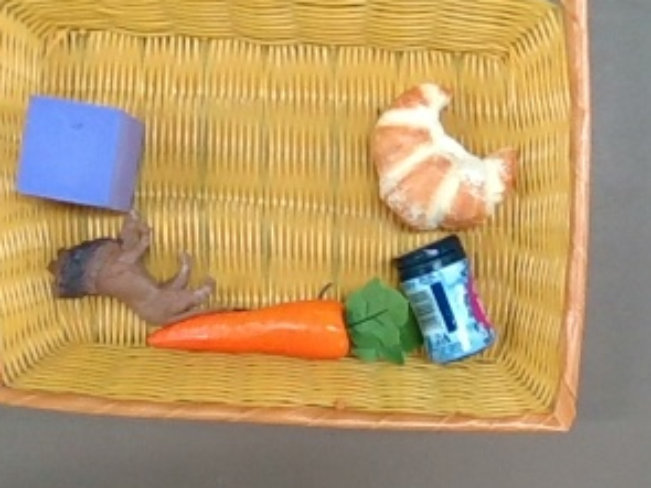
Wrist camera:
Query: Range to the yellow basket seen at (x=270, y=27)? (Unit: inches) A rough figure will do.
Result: Approximately 23 inches
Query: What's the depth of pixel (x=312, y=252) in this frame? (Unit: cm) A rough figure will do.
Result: Approximately 61 centimetres
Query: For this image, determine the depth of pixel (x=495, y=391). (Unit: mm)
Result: Approximately 574 millimetres
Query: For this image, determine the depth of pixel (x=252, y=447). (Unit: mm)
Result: Approximately 616 millimetres
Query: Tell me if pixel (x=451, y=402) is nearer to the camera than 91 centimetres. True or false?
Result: True
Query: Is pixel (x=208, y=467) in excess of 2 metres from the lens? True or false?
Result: False
